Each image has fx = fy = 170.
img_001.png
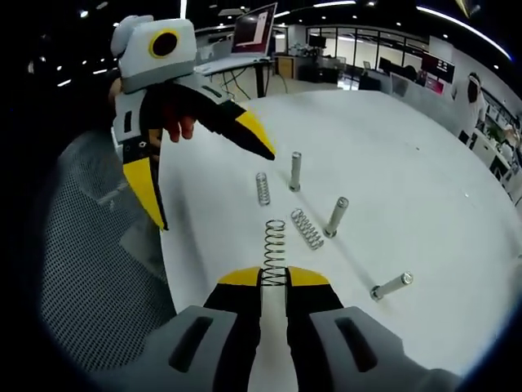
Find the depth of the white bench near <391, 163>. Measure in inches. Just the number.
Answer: 11.2
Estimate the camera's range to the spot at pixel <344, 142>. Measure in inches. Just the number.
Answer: 13.3
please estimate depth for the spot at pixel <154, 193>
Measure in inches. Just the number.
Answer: 3.7
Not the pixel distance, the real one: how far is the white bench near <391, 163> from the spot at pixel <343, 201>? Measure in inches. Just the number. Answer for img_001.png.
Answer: 9.2
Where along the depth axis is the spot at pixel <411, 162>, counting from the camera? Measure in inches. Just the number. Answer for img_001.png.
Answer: 11.3
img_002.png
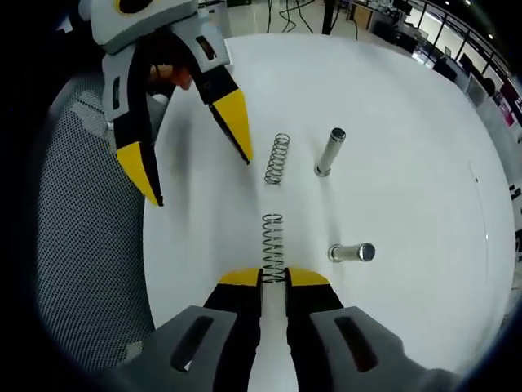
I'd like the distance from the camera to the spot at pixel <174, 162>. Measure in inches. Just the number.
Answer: 7.3
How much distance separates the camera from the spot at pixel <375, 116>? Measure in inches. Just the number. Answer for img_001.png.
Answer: 18.0
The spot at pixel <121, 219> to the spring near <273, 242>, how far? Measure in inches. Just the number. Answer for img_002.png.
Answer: 7.2
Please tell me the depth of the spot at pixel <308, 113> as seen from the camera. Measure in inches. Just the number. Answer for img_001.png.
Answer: 17.8
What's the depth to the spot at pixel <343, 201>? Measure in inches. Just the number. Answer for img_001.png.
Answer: 6.0
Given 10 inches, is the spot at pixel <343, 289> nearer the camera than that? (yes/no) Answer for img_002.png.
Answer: Yes
